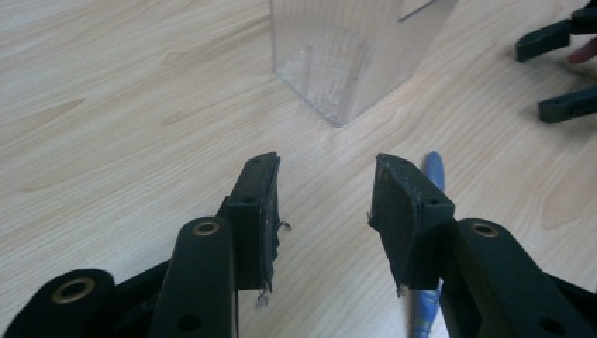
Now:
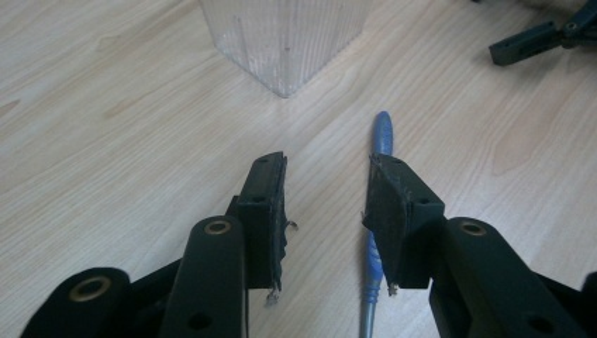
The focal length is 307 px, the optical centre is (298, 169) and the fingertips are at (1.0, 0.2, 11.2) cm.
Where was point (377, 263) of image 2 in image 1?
[430, 303]
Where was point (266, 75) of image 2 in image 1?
[323, 104]
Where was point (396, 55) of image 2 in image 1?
[445, 101]
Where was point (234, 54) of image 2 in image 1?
[293, 81]
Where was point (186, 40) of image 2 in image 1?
[247, 63]
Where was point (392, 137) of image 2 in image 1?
[443, 177]
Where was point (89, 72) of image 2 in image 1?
[153, 81]
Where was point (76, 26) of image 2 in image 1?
[147, 39]
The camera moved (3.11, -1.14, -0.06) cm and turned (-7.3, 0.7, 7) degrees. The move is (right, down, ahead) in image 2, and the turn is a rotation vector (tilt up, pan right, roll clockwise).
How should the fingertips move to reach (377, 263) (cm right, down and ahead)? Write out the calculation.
In image 1: (430, 303)
Lens distortion: small
Corrected for the turn = (430, 303) rotated by (7.3, -0.7, -7) degrees = (432, 242)
Disparity in x = 432 - 377 = 55 px
Pixels from centre = 432 - 298 = 134 px
Depth = (focal length * move right - pixels from centre * move ahead) / disparity = (307 * 3.11 - 134 * (-0.06)) / 55 = (954.77 - (-8.04)) / 55 = 962.81 / 55 = 17.5 cm
Right of the camera = (x - centre x) * depth / focal length = (377 - 298) * 17.5 / 307 = 4.5 cm
Down from the camera = (y - centre y) * depth / focal length = (263 - 169) * 17.5 / 307 = 5.4 cm
Offset = (right, down, depth) - fingertips = (4.5, 5.4, 17.5) - (1.0, 0.2, 11.2) = (3.5, 5.2, 6.3) cm
Is that point where the fingertips would close? no
